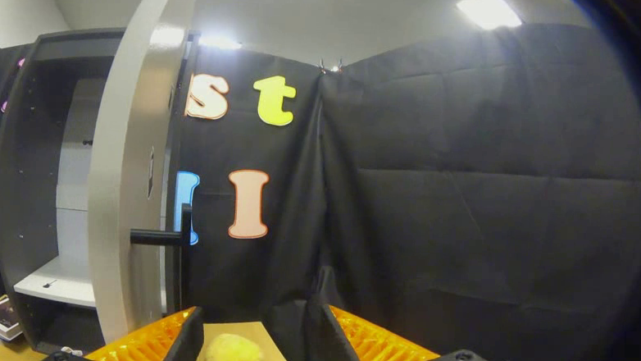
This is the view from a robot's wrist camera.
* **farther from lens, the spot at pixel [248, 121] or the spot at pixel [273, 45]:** spot at pixel [273, 45]
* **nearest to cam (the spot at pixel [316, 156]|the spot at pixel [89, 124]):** spot at pixel [89, 124]
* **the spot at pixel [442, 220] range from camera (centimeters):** 70.1
